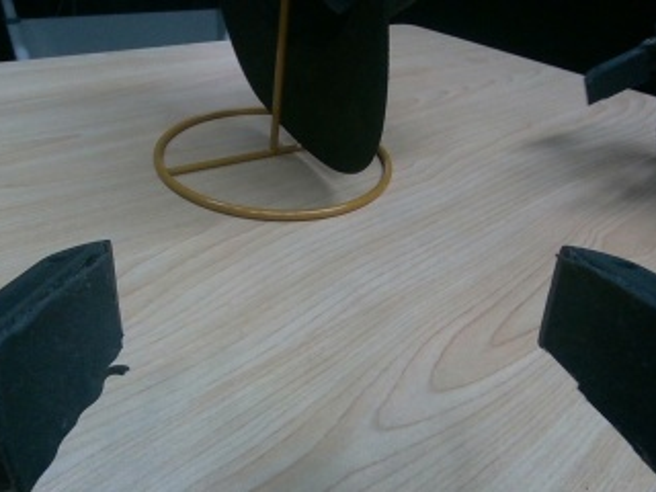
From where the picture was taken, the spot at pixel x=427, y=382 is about 17.2cm away.
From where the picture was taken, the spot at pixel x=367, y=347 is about 18.2cm away.
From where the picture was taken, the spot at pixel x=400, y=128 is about 37.4cm away.
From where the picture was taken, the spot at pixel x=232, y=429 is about 14.6cm away.
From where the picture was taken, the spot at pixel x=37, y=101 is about 33.9cm away.
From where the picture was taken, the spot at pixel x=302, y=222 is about 24.7cm away.
